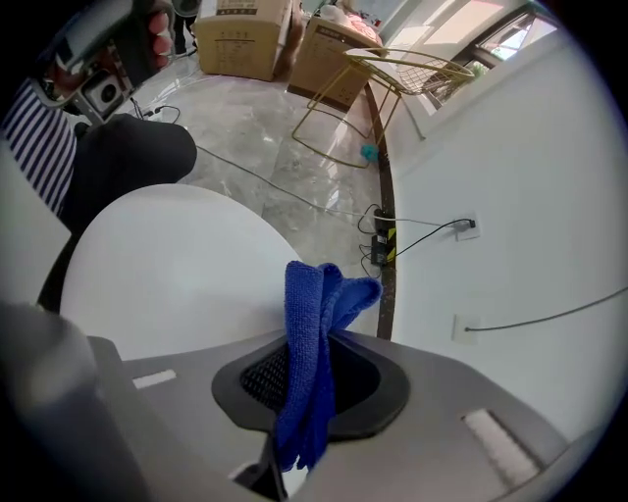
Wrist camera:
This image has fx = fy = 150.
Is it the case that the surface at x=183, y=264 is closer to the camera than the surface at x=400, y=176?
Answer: yes
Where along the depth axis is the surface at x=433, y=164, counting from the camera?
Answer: 500 mm
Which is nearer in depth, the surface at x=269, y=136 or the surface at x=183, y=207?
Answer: the surface at x=183, y=207
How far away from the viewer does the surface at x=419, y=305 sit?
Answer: 495 mm
